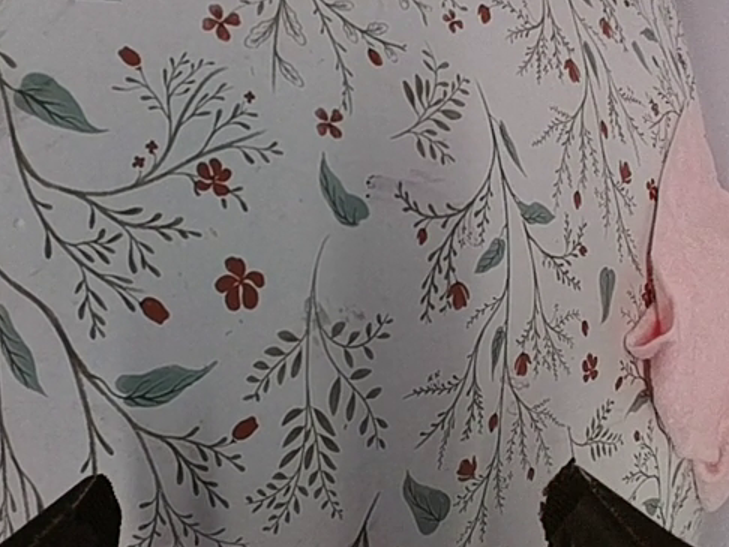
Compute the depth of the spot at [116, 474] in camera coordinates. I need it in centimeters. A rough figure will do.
14cm
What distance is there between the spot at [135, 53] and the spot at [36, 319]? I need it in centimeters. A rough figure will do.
9cm
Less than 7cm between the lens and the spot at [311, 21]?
no
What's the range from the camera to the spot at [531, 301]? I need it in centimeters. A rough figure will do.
24cm
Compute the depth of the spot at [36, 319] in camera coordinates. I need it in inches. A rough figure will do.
5in
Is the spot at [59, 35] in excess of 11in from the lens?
no
